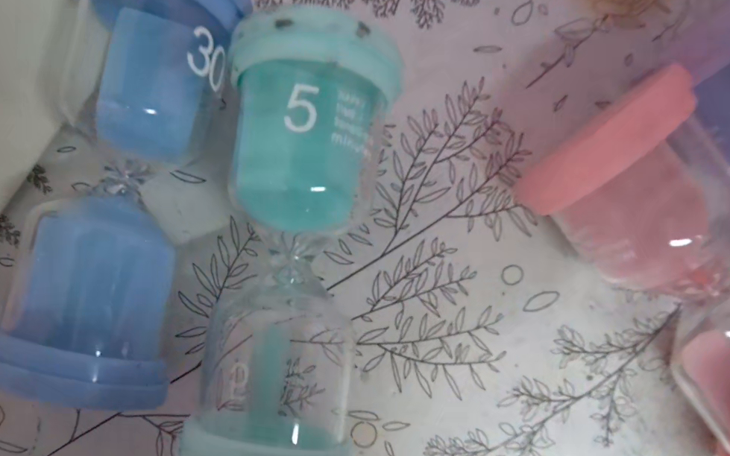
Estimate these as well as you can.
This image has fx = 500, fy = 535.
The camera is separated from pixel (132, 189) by 0.14 m.
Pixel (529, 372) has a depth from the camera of 0.15 m.
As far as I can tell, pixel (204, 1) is 0.12 m from the camera.
